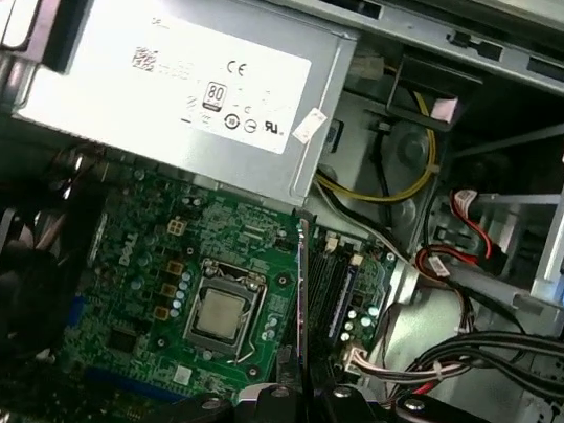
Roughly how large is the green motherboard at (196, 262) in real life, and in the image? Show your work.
Real size ~ 16.2 cm
Edge pixels: (156, 388), (220, 191)
Size in the image = sqrt((220 - 156)**2 + (388 - 191)**2) = 207 px
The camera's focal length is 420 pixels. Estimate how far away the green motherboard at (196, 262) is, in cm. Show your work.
Distance from the camera = focal length * real size / size in the image = 420 * 16.2 / 207 = 32.9 cm
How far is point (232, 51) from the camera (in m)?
0.18
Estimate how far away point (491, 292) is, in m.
0.21
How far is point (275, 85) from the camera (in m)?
0.18
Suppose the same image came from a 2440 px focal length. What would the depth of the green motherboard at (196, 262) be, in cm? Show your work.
Distance from the camera = focal length * real size / size in the image = 2440 * 16.2 / 207 = 191.0 cm
